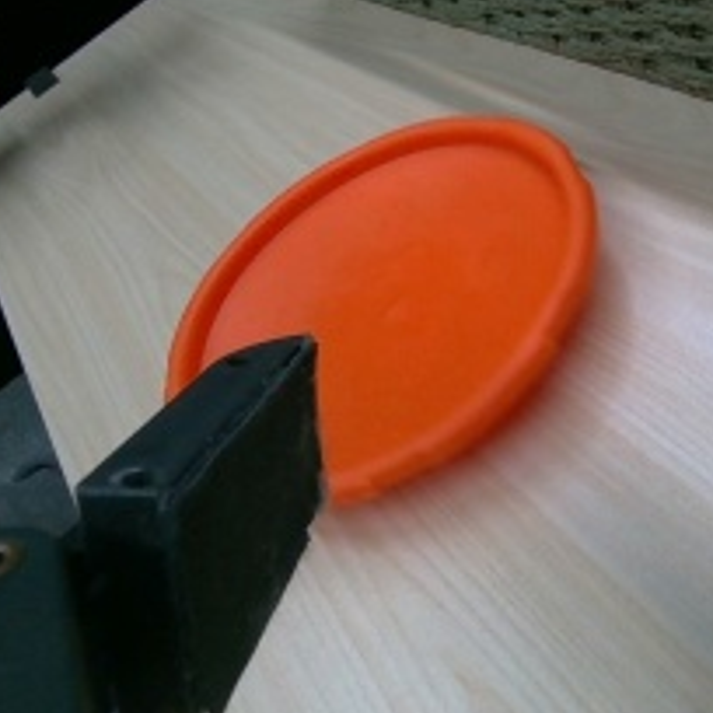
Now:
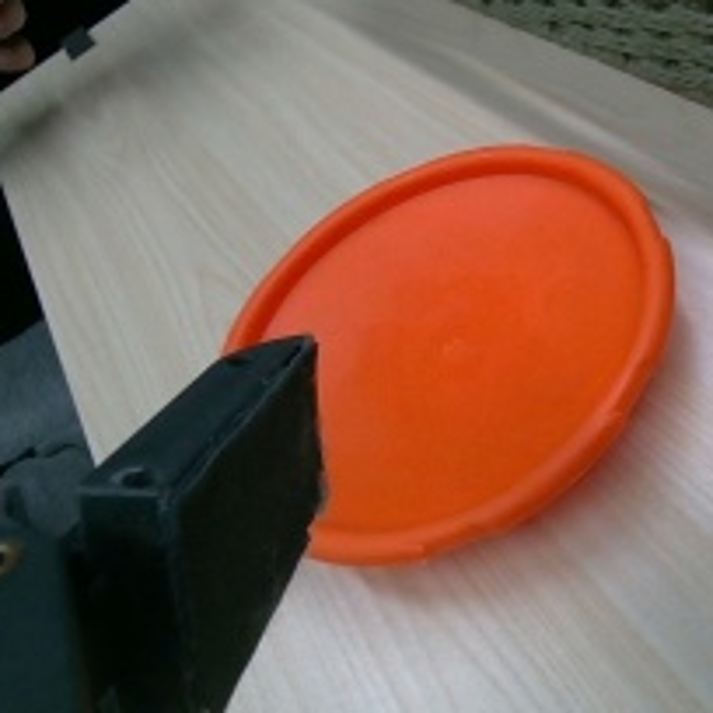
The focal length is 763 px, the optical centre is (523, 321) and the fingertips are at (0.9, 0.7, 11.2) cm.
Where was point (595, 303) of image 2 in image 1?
[526, 251]
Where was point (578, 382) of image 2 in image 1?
[512, 324]
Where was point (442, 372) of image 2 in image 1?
[386, 332]
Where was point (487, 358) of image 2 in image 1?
[428, 314]
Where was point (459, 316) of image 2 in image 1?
[402, 281]
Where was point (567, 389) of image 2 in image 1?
[502, 331]
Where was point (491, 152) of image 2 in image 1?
[427, 126]
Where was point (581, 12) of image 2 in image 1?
[511, 0]
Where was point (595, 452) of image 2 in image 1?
[528, 382]
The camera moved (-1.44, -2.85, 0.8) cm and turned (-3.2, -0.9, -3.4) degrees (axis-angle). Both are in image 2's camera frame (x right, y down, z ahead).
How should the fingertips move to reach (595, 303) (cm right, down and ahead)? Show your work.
Match in image 1: (526, 251)
Lens distortion: small
With the camera's turn undone = (526, 251) rotated by (3.2, 0.9, 3.4) degrees = (543, 208)
Parallax in y = 208 - 303 = -95 px
Pixels from centre = 208 - 321 = -113 px
Depth = (focal length · move down - pixels from centre · move ahead) / parallax = (763 · (-2.85) - (-113) · 0.8) / (-95) = (-2174.55 - (-90.4)) / (-95) = -2084.15 / (-95) = 21.9 cm
Right of the camera = (x - centre x) · depth / focal length = (595 - 523) · 21.9 / 763 = 2.1 cm
Down from the camera = (y - centre y) · depth / focal length = (303 - 321) · 21.9 / 763 = -0.5 cm
From the fingertips = (right, down, depth) - fingertips = (2.1, -0.5, 21.9) - (0.9, 0.7, 11.2) = (1.2, -1.2, 10.7) cm
Between the fingers? no
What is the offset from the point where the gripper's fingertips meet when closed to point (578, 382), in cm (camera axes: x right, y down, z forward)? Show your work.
Match in image 1: (512, 324)
Lens distortion: small
With the camera's turn undone = (512, 324) rotated by (3.2, 0.9, 3.4) degrees = (525, 281)
Parallax in y = 281 - 382 = -101 px
Pixels from centre = 281 - 321 = -40 px
Depth = (focal length · move down - pixels from centre · move ahead) / parallax = (763 · (-2.85) - (-40) · 0.8) / (-101) = (-2174.55 - (-32)) / (-101) = -2142.55 / (-101) = 21.2 cm
Right of the camera = (x - centre x) · depth / focal length = (578 - 523) · 21.2 / 763 = 1.5 cm
Down from the camera = (y - centre y) · depth / focal length = (382 - 321) · 21.2 / 763 = 1.7 cm
From the fingertips = (right, down, depth) - fingertips = (1.5, 1.7, 21.2) - (0.9, 0.7, 11.2) = (0.6, 1.0, 10.0) cm
Between the fingers? no
